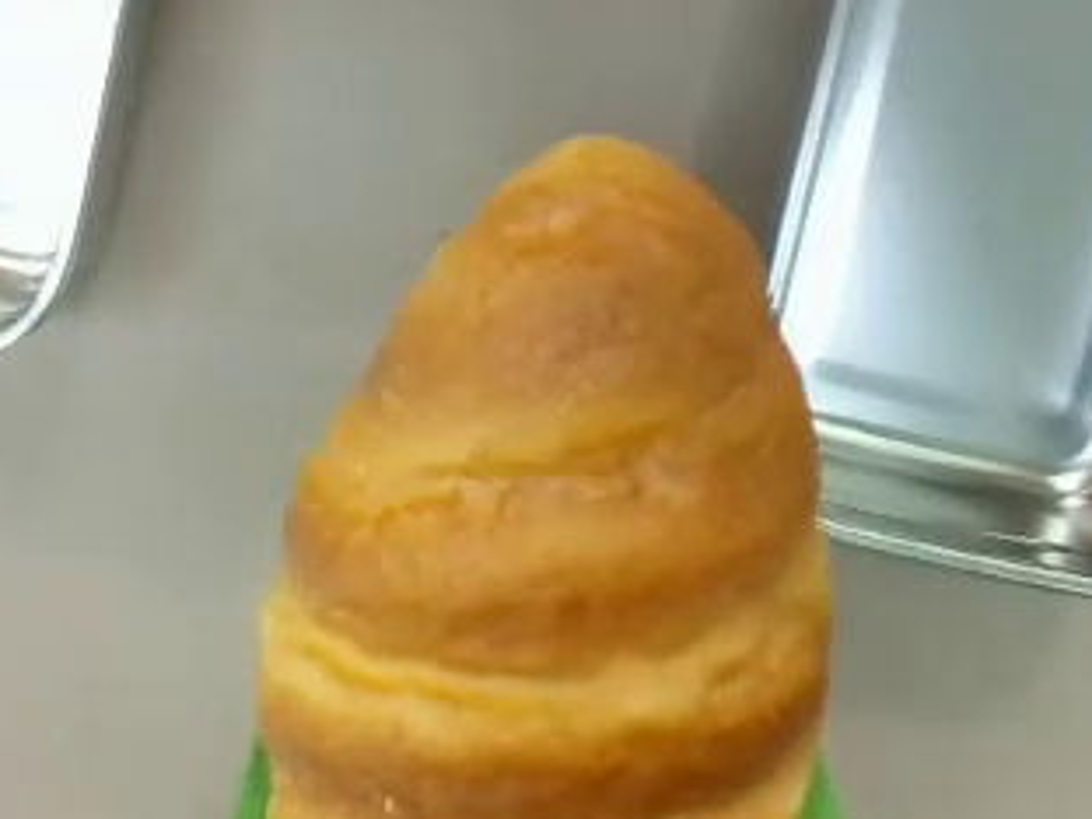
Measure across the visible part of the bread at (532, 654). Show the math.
Physical span ≈ 5.5 cm
Endpoints: (266, 597), (817, 715)
Apparent span = √((817 − 266)² + (715 − 597)²) = 563 px
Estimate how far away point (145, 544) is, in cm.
31.6
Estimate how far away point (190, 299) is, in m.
0.301
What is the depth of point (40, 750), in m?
0.332
